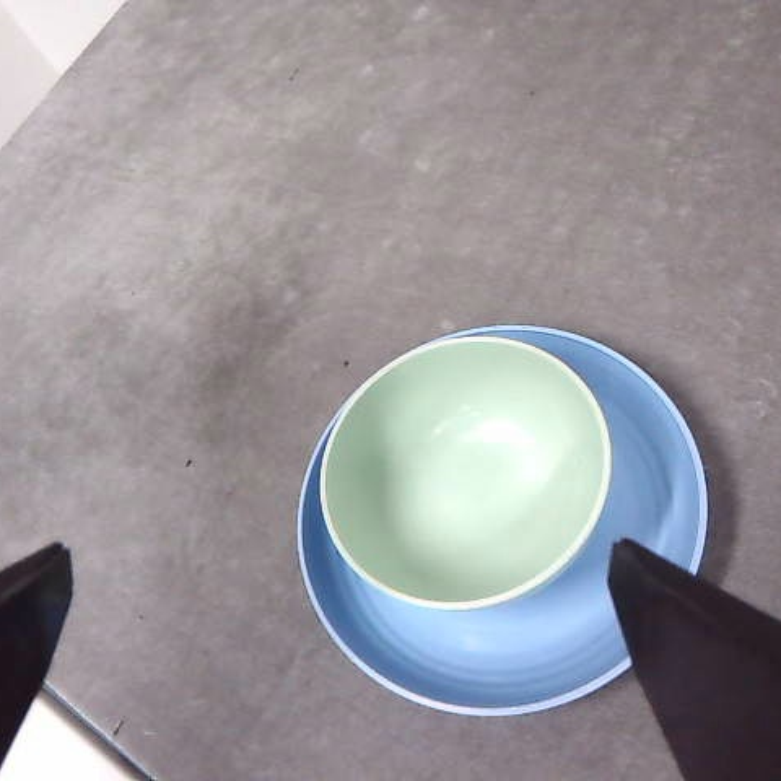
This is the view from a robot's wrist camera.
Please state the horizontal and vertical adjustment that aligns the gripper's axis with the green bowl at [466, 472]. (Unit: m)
Go 0.067 meters right and 0.112 meters down.
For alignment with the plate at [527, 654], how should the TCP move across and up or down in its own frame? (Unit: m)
Move 0.084 meters right and 0.161 meters down.
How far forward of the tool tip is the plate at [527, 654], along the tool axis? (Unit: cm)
16.2 centimeters ahead.
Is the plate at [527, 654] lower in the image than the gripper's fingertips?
Yes.
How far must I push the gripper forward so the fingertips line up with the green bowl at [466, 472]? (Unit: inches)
Approximately 9.6 inches.
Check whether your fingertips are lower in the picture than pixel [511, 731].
No.
